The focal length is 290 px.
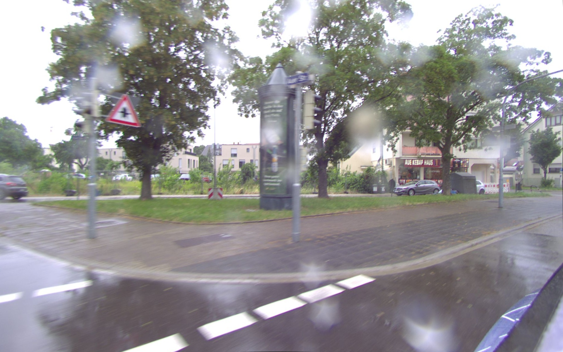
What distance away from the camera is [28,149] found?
74.1 meters

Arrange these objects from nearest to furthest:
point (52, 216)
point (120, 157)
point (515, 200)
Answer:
point (52, 216) → point (120, 157) → point (515, 200)

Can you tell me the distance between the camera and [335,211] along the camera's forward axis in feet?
32.9

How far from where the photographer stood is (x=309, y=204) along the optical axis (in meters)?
12.1

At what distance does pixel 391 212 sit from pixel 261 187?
4.79 meters

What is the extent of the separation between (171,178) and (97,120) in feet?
105

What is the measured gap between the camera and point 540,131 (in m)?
41.3

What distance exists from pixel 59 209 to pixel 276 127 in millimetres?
9222

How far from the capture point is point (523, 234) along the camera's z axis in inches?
284

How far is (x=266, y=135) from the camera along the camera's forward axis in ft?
34.5

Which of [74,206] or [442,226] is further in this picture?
[74,206]

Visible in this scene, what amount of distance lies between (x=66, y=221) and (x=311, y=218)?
725 centimetres

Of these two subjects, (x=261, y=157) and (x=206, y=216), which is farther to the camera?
(x=261, y=157)

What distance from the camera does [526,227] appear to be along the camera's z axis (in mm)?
8316

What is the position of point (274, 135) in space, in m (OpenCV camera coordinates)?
(-0.10, -1.28, 10.42)

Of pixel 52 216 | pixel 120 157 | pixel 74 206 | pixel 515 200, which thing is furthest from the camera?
pixel 515 200

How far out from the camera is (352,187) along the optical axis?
1223 inches

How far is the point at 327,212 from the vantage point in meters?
9.88

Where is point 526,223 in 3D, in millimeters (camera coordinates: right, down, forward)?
(7497, 1475, 8770)

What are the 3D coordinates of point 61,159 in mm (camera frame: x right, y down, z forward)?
(-50996, -3082, 68521)

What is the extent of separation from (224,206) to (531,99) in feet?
63.8

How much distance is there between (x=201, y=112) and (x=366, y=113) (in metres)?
9.50

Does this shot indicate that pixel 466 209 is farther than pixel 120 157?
No
